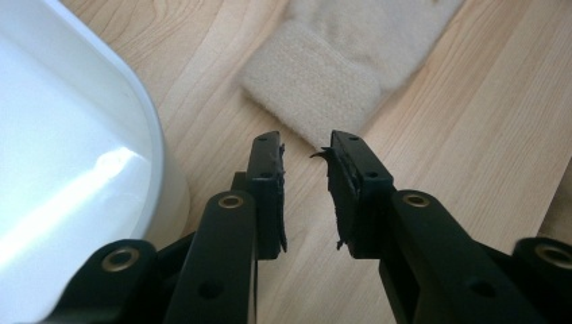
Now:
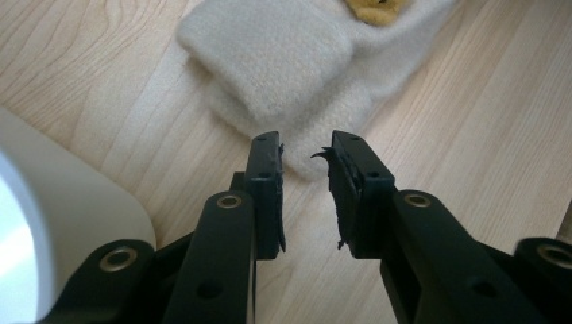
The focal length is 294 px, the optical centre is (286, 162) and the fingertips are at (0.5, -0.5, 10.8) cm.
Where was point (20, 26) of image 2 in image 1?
[83, 13]
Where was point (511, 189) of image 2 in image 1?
[502, 177]
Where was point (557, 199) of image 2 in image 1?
[544, 188]
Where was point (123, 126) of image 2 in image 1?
[163, 101]
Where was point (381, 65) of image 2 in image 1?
[389, 61]
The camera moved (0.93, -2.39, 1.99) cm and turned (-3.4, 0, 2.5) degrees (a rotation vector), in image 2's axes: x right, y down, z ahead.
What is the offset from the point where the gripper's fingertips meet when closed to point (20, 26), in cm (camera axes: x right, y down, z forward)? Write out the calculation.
Same point in image 1: (83, 13)
Lens distortion: small
With the camera's turn undone = (83, 13) rotated by (3.4, 0, -2.5) degrees = (70, 0)
Disparity in x = 70 − 20 = 50 px
Pixels from centre = 70 − 286 = -216 px
Depth = (focal length × move right − pixels from centre × move ahead) / disparity = (294 × 0.93 − (-216) × 1.99) / 50 = (273.42 − (-429.84)) / 50 = 703.26 / 50 = 14.1 cm
Right of the camera = (x − centre x) × depth / focal length = (20 − 286) × 14.1 / 294 = -12.8 cm
Down from the camera = (y − centre y) × depth / focal length = (26 − 162) × 14.1 / 294 = -6.5 cm
From the fingertips = (right, down, depth) − fingertips = (-12.8, -6.5, 14.1) − (0.5, -0.5, 10.8) = (-13.3, -6.0, 3.3) cm
Between the fingers? no
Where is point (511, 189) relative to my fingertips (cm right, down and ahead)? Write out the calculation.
Same point in image 1: (502, 177)
Lens distortion: small
With the camera's turn undone = (502, 177) rotated by (3.4, 0, -2.5) degrees = (502, 150)
Disparity in y = 150 − 189 = -39 px
Pixels from centre = 150 − 162 = -12 px
Depth = (focal length × move down − pixels from centre × move ahead) / disparity = (294 × (-2.39) − (-12) × 1.99) / (-39) = (-702.66 − (-23.88)) / (-39) = -678.78 / (-39) = 17.4 cm
Right of the camera ≈ 13.5 cm
Down from the camera ≈ 1.6 cm
From the fingertips = (right, down, depth) − fingertips = (13.5, 1.6, 17.4) − (0.5, -0.5, 10.8) = (13.0, 2.1, 6.6) cm
Between the fingers? no
